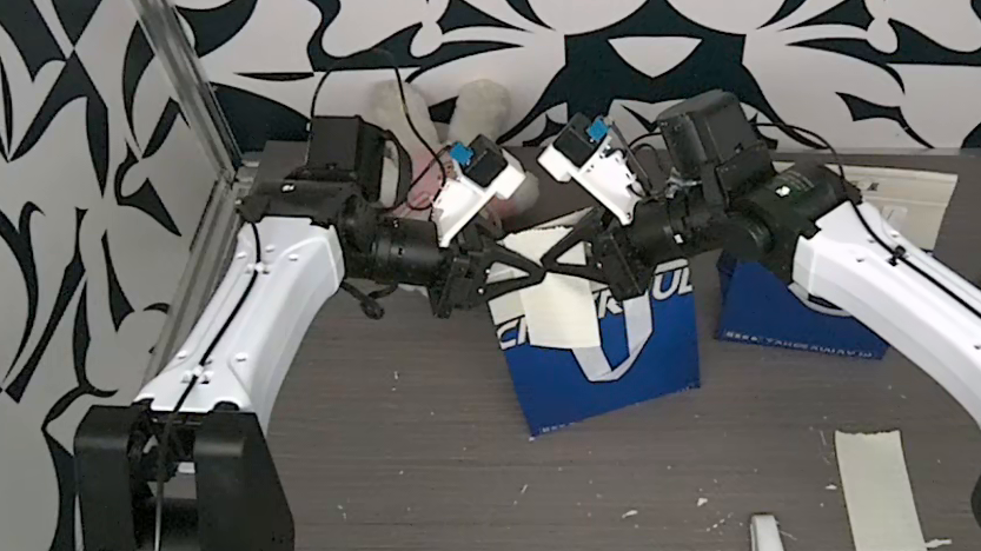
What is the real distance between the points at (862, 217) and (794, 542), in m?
0.42
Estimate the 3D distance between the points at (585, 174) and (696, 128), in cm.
10.7
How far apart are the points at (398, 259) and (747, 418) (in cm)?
44.6
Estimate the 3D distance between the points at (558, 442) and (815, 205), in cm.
44.9
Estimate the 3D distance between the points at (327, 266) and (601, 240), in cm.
20.9
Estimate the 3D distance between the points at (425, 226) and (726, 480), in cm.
42.0
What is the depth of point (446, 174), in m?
0.73
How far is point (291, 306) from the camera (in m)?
0.57
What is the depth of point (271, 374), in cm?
54.3
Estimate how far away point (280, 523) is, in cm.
51.6
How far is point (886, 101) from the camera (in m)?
1.21
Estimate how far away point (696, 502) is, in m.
0.92
